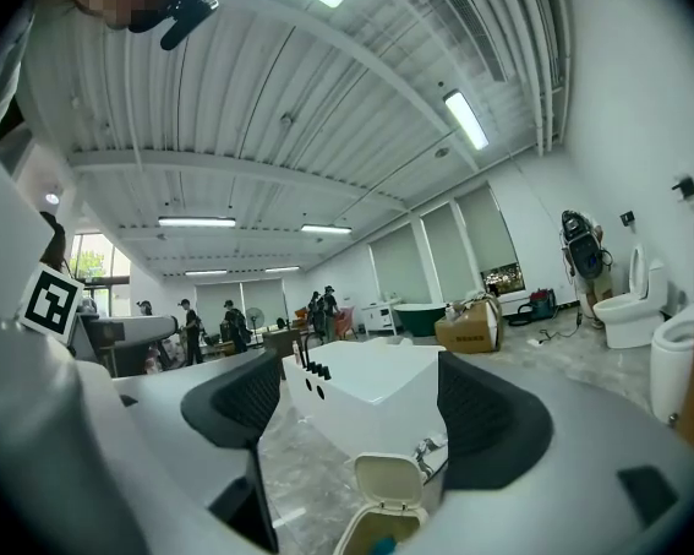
i need the depth for the spot at (216, 265)
Answer:
4.42 m
In this picture, how far from the camera is the spot at (383, 210)?
Answer:
3.96 m
Taking 0.89 m as the threshold, is the spot at (378, 366) beyond it from the camera?
Answer:
yes
Checking: how far is the spot at (395, 230) from my camera right now?
Answer:
4.30 m
What is the direct line distance between the spot at (383, 210) and the spot at (395, 230)?
Answer:
0.63 m
Depth reading at the spot at (198, 306)?
Answer:
4.61 m
Quick one: depth of the spot at (452, 267)?
Answer:
3.41 m
Depth estimate for the spot at (315, 130), please.
Answer:
1.67 m
